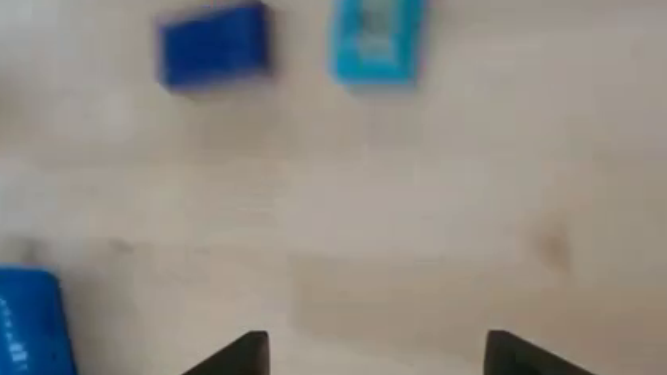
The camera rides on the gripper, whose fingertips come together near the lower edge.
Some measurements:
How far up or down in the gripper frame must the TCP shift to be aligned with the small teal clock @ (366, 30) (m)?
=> Up: 0.07 m
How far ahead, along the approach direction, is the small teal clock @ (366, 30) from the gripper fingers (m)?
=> 0.15 m
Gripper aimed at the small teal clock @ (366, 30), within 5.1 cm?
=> No
